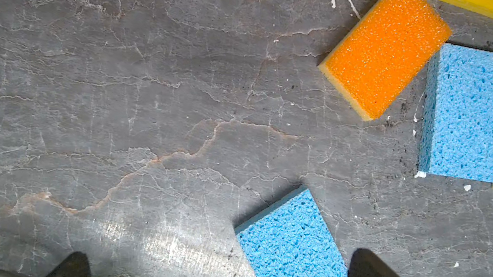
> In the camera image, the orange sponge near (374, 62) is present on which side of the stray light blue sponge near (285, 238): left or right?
Right
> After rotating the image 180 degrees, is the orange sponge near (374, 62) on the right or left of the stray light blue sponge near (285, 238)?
Left
